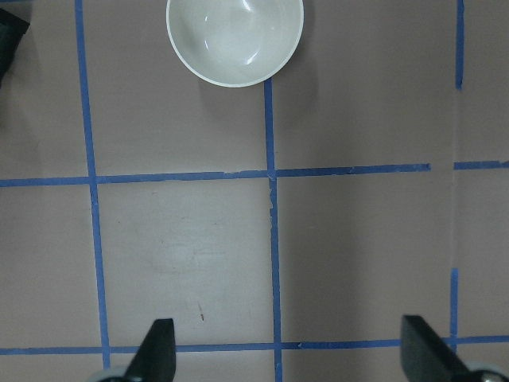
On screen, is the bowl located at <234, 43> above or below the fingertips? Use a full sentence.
In the picture, the bowl located at <234, 43> is above the fingertips.
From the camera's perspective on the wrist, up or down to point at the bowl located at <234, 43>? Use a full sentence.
From the wrist cam's viewpoint, getting the tool on the bowl located at <234, 43> means going up.
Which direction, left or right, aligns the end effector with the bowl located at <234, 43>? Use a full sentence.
Relative to the end effector, the bowl located at <234, 43> falls on the left.
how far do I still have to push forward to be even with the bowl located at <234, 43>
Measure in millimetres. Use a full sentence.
The forward offset of the bowl located at <234, 43> from the gripper's fingertips along the approach axis is 334 mm.
